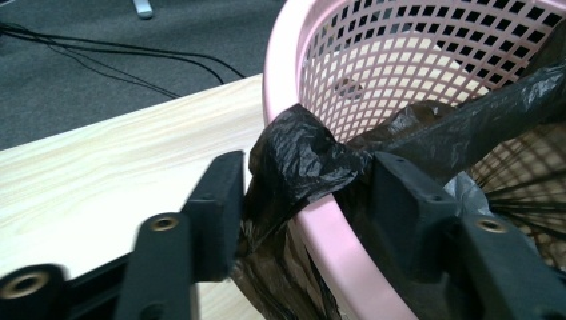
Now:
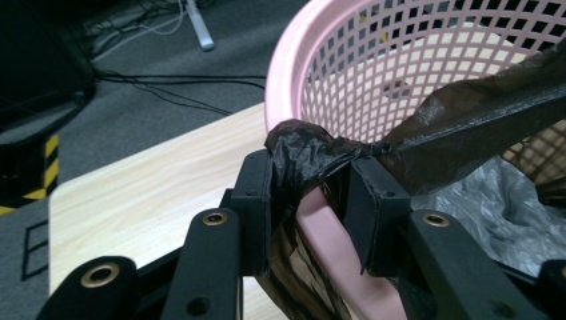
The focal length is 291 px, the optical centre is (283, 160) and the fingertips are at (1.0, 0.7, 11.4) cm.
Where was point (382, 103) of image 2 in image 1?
[338, 101]
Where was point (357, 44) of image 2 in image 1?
[344, 37]
